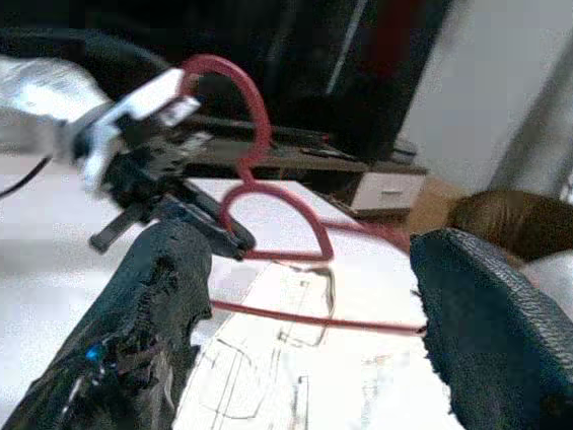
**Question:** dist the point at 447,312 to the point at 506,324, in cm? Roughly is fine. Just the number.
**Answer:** 2

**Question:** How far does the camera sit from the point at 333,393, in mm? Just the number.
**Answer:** 390

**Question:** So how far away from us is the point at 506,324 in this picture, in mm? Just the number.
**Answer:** 67

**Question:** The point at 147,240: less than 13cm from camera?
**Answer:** Yes

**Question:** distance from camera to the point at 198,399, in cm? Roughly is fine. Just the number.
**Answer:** 34

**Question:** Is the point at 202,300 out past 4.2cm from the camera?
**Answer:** Yes

